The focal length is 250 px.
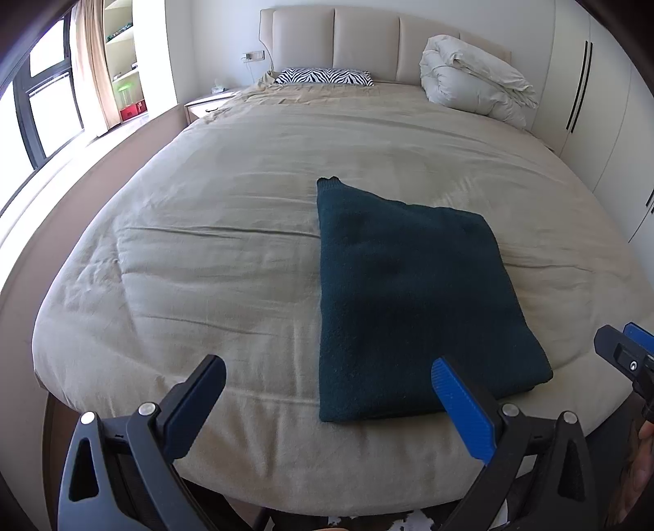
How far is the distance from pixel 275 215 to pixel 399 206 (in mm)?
164

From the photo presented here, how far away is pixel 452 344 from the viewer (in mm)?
204

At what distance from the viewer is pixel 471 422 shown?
0.226 ft

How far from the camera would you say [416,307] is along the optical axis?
22.5 cm

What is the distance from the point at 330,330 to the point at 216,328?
0.346 feet

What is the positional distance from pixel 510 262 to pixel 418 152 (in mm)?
334

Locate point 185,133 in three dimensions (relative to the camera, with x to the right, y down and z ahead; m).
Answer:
(-0.444, -0.467, 0.596)

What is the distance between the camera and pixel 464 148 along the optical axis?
54.3 cm

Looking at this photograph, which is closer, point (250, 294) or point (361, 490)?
point (361, 490)

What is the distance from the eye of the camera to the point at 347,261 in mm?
250

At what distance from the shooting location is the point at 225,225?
30.3 cm

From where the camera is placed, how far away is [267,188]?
0.359 m

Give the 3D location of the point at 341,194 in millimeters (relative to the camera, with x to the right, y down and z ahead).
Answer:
(19, -115, 315)

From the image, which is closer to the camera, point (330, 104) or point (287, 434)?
point (287, 434)

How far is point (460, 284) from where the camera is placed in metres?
0.246

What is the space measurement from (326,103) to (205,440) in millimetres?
1018

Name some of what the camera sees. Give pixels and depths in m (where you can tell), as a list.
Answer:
- nightstand (209, 104): 1.407 m
- rolled white duvet (474, 86)
- dark green knitted garment (413, 302): 0.227 m
- zebra-print pillow (323, 76): 1.157 m
- beige bed (229, 229): 0.299 m

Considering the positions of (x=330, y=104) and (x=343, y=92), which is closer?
(x=330, y=104)
